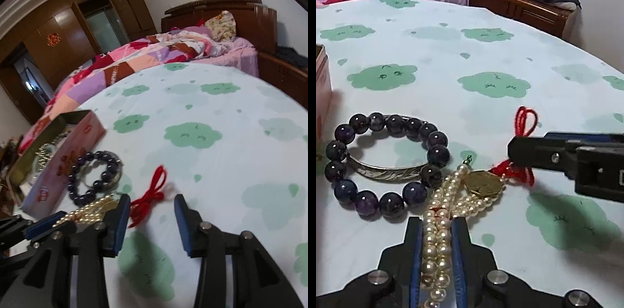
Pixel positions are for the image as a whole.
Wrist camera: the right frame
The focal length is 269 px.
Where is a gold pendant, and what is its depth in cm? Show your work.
Pixel: (482, 183)
Endpoints: (463, 177), (500, 192)
Apparent span = √((500 - 463)² + (192 - 177)²) = 40 px
Actual span ≈ 2.4 cm
Distance from the camera = focal length · actual span / apparent span = 269 · 2.4 / 40 = 16.1 cm
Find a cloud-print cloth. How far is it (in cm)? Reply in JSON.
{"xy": [475, 52], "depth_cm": 28.9}
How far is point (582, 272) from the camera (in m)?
0.125
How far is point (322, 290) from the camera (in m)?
0.113
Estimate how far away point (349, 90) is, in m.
0.226
